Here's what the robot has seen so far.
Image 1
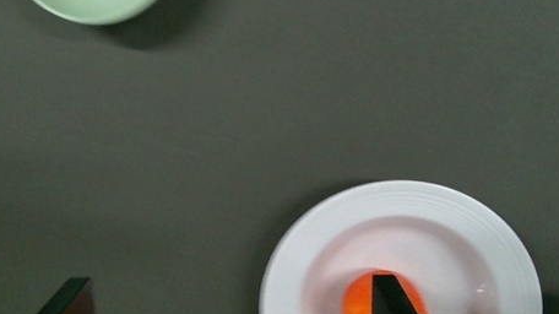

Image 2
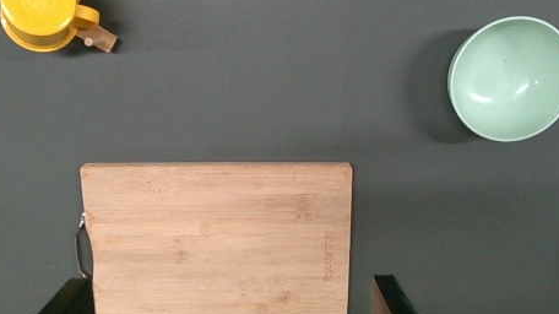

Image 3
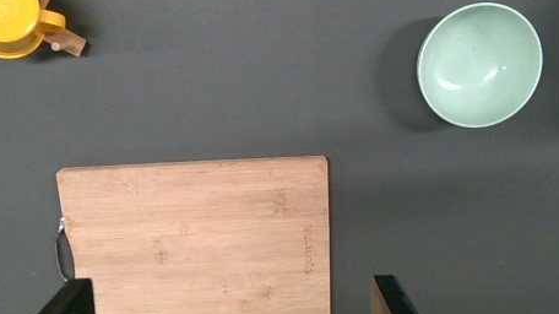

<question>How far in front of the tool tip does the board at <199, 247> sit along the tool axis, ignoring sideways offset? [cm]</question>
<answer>42.3 centimetres</answer>
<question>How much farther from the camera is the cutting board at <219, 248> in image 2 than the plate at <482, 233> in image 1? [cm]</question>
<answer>22.3 centimetres</answer>
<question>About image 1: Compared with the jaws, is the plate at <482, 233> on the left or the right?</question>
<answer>Right</answer>
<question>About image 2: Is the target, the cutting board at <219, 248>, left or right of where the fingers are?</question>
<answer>Left</answer>
